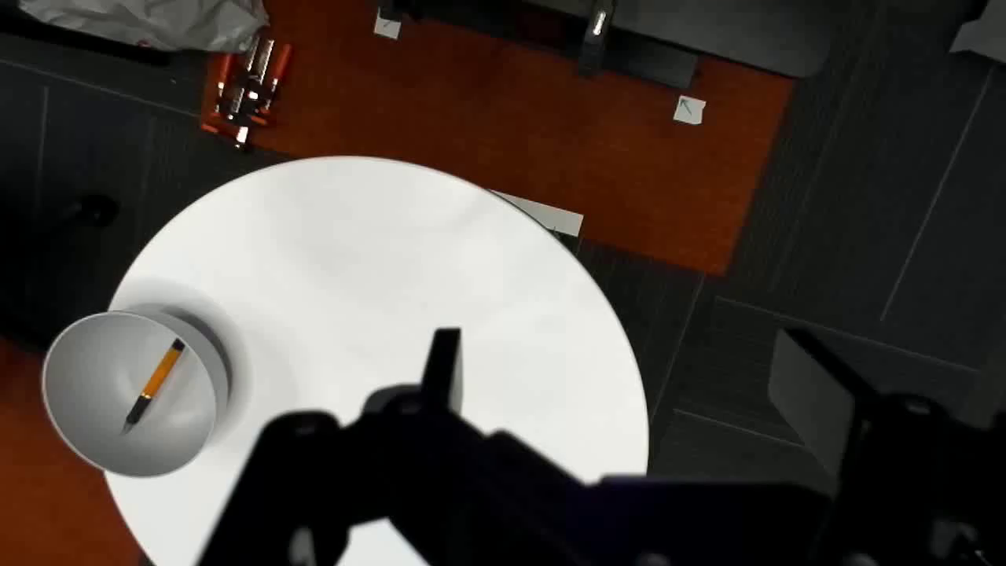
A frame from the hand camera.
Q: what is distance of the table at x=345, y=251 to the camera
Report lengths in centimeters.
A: About 58.1 centimeters
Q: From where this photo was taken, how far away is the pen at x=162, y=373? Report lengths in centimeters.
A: About 59.8 centimeters
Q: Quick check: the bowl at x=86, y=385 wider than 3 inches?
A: Yes
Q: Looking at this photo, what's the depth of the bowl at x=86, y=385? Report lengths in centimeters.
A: About 59.8 centimeters
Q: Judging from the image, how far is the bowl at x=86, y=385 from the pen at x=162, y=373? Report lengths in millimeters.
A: About 79 millimeters
